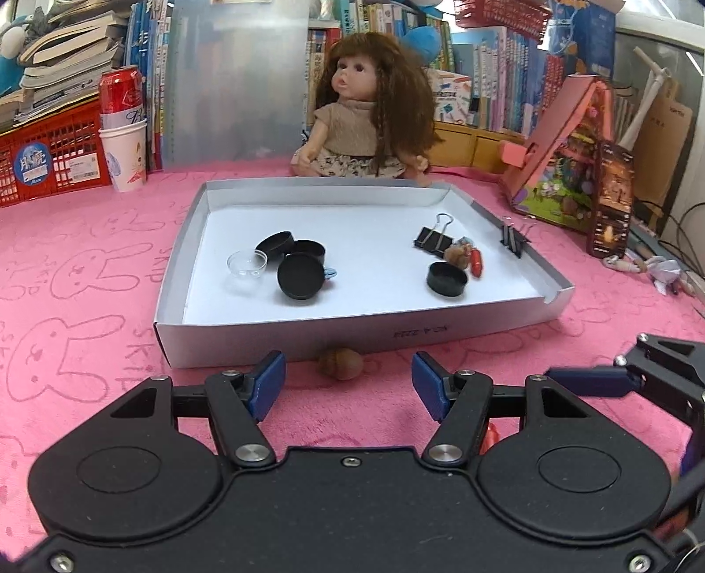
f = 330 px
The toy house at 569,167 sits 40.1 centimetres from the camera.
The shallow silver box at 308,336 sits 17.5 centimetres from the camera.
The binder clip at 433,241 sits 31.1 centimetres from the camera.
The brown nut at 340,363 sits 17.3 centimetres from the camera.
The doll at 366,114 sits 41.9 centimetres from the camera.
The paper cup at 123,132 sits 33.9 centimetres from the camera.
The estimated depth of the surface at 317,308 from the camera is 22.9 centimetres.
